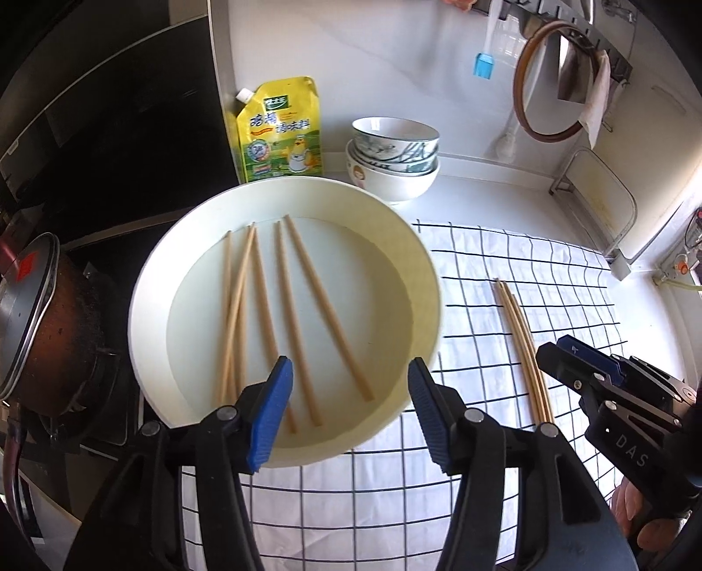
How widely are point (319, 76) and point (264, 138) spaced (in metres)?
0.125

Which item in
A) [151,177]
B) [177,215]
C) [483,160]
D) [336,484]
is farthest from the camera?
[483,160]

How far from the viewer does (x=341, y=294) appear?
0.904ft

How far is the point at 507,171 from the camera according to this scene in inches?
17.78

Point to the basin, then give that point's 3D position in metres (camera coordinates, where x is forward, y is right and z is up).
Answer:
(421, 268), at (0.250, 0.068, 0.025)

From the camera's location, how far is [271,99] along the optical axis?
12.07 inches

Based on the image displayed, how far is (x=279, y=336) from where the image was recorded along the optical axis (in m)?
0.246

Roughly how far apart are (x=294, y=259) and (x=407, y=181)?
175 millimetres

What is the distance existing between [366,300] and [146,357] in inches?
8.78

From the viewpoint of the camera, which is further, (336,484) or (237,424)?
(336,484)

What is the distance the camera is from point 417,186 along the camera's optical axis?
0.333 meters

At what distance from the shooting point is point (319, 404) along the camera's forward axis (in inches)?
8.53

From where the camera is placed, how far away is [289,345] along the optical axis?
242mm

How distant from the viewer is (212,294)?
0.264m

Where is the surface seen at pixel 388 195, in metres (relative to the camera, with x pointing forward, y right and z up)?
(0.351, 0.052, 0.136)

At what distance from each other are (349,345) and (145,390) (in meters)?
0.186

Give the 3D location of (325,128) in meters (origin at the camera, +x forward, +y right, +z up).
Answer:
(0.365, -0.040, 0.261)

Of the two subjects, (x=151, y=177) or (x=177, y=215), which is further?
(x=177, y=215)
